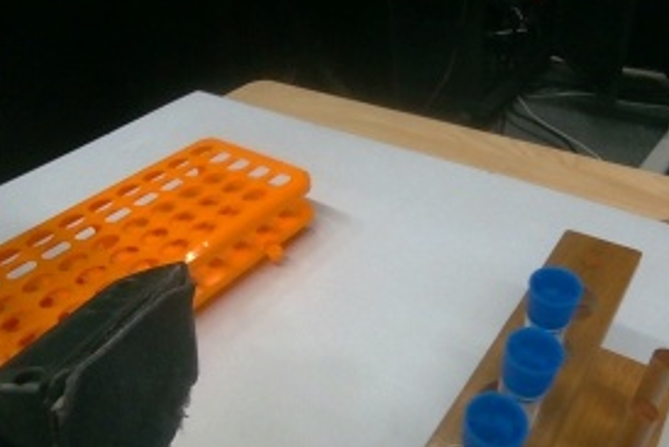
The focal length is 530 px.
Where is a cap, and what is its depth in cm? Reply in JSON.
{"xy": [553, 289], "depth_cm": 17.1}
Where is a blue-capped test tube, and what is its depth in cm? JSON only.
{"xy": [496, 426], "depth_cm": 13.6}
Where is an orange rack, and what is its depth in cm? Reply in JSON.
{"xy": [208, 211], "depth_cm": 35.7}
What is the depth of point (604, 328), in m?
0.204
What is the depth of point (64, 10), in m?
1.088
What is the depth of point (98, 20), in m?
1.160
